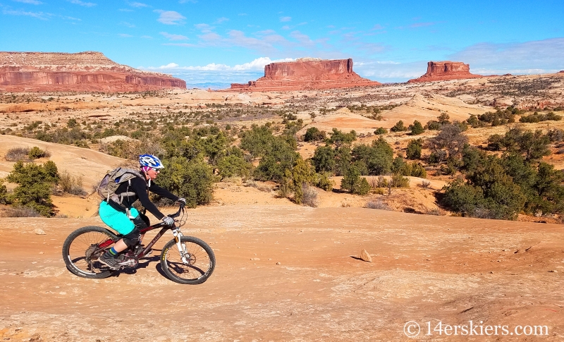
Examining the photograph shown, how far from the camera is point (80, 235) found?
16.4ft

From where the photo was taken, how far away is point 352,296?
4.64 m

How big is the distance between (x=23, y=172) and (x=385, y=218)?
13.4 metres

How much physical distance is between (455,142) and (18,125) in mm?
46850

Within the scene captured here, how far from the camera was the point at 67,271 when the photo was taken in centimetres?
499

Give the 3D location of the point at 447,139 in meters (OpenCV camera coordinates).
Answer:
(13.08, -2.45, 28.08)

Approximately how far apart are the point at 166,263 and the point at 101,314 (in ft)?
3.88

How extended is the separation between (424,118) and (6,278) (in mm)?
46496

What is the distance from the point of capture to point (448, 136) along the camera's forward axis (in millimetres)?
28172

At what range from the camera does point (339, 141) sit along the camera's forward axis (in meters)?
32.5

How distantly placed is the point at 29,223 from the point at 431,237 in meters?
9.70

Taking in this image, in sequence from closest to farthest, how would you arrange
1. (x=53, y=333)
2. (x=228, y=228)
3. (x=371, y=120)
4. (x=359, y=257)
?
(x=53, y=333), (x=359, y=257), (x=228, y=228), (x=371, y=120)

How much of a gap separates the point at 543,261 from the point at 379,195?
38.0 feet

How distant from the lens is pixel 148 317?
12.4ft

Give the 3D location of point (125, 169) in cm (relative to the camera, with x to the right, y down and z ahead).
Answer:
(-197, -2, 447)

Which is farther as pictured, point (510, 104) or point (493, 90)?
point (493, 90)

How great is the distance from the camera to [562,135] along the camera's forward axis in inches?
1143

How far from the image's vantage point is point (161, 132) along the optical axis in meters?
36.2

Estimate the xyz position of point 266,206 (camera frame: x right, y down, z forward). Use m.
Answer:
(-0.57, 1.30, 12.81)

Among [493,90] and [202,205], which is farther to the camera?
[493,90]

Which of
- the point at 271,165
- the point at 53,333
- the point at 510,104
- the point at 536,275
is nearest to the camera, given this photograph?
the point at 53,333

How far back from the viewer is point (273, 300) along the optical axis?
450 cm

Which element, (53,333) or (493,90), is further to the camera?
(493,90)
